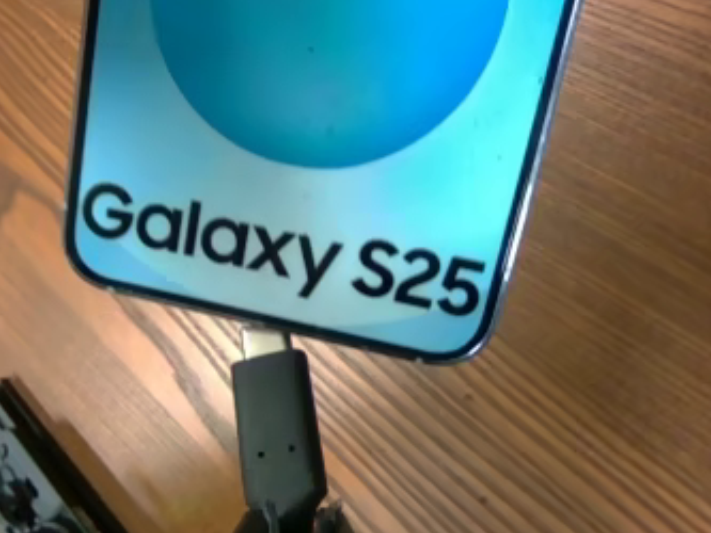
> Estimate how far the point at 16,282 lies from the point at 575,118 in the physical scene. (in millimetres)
roughly 375 mm
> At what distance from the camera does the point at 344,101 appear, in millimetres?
I'd say 101 mm.
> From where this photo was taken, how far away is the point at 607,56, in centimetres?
Estimated at 26.8 cm.
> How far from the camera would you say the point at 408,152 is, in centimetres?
It's 10.2 cm away.
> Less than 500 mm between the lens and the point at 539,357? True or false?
True
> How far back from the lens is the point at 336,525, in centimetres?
The point at 336,525 sits about 8.3 cm away.
